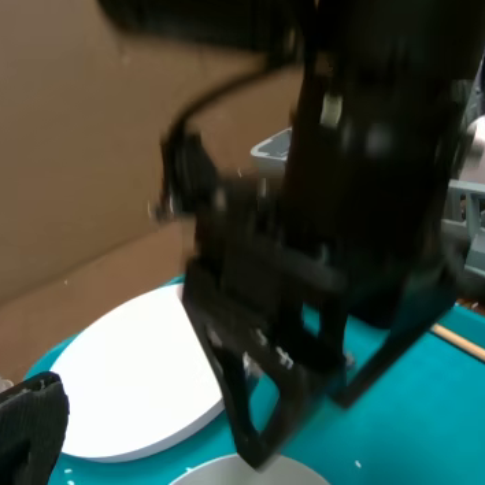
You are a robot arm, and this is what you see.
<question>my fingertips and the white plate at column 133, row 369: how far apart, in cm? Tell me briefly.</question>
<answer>approx 31 centimeters</answer>
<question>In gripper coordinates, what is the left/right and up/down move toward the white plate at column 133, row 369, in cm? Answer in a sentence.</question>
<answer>Move 12 centimeters left and 19 centimeters down.</answer>
